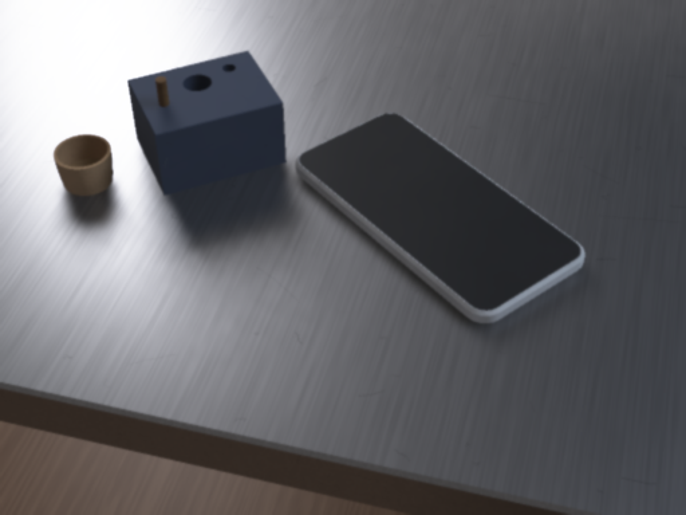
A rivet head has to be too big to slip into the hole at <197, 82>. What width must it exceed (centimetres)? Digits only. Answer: 1.6
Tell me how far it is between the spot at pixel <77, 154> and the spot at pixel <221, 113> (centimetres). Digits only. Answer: 8.9
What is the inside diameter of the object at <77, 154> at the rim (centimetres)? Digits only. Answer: 2.7
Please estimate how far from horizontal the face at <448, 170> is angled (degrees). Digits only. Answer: 0
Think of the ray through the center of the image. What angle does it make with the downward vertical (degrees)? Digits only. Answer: 46
